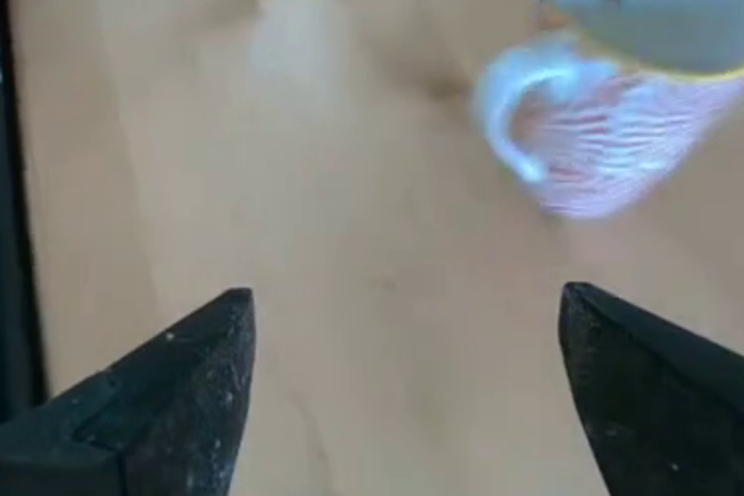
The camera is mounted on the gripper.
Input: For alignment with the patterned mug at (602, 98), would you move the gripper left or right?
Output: right
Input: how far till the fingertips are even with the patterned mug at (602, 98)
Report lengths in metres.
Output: approximately 0.136 metres
